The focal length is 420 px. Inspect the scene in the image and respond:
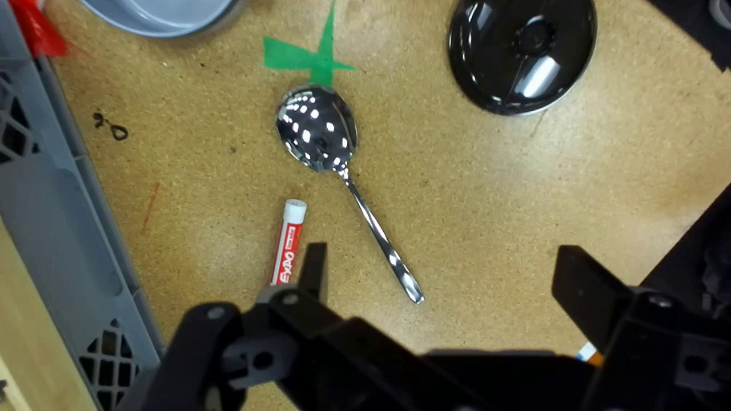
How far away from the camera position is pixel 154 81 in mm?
337

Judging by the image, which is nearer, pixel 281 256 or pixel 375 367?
pixel 375 367

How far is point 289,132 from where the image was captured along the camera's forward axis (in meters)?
0.330

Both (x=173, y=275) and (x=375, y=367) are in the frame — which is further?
(x=173, y=275)

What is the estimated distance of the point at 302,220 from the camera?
37.2cm

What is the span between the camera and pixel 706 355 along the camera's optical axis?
0.366ft

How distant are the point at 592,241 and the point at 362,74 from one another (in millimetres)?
275

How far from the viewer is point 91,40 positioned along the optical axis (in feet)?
1.065

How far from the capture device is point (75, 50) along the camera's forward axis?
326mm

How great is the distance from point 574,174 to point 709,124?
12.5 cm

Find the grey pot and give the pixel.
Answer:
(168, 16)

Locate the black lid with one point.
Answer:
(508, 57)

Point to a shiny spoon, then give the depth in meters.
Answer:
(317, 128), 0.330 meters

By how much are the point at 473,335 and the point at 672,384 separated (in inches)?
14.95

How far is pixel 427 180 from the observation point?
0.382 m

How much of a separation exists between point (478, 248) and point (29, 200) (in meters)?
0.367

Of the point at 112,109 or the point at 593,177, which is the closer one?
the point at 112,109

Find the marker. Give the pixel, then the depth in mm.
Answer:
(288,246), 373 mm

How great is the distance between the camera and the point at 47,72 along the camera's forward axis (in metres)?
0.321

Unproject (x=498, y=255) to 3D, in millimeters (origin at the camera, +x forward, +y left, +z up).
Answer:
(411, -131, -47)

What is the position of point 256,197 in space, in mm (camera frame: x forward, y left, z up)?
(375, 97, 9)
